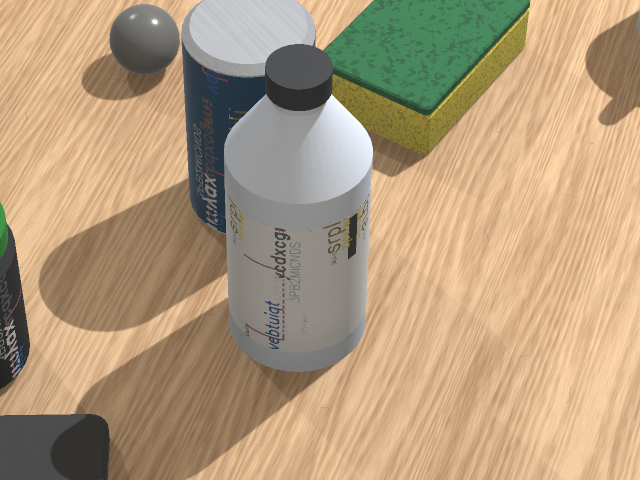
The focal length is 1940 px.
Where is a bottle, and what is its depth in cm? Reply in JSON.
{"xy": [297, 218], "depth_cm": 88.0}
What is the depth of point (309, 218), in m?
0.880
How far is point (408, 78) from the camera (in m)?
1.054
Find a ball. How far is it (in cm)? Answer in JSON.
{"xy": [144, 39], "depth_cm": 107.8}
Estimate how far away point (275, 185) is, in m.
0.872
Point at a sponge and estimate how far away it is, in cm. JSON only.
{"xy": [423, 63], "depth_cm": 106.2}
